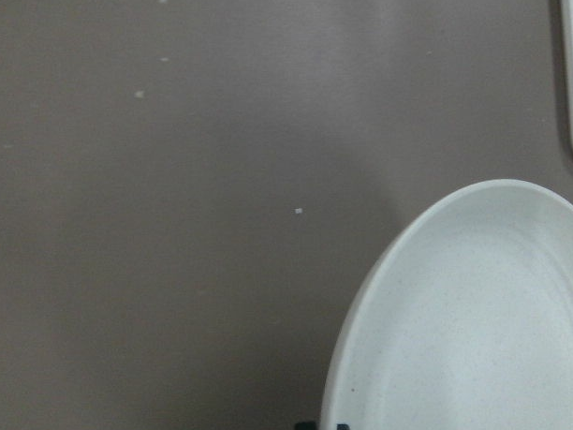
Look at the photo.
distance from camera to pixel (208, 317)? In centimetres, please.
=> 24.1 centimetres from the camera.
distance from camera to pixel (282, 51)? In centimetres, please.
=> 27.6 centimetres from the camera.
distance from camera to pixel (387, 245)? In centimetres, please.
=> 29.3 centimetres from the camera.
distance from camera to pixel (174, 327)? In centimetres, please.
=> 23.4 centimetres from the camera.
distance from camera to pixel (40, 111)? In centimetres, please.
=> 21.9 centimetres from the camera.
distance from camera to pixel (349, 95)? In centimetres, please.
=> 29.3 centimetres from the camera.
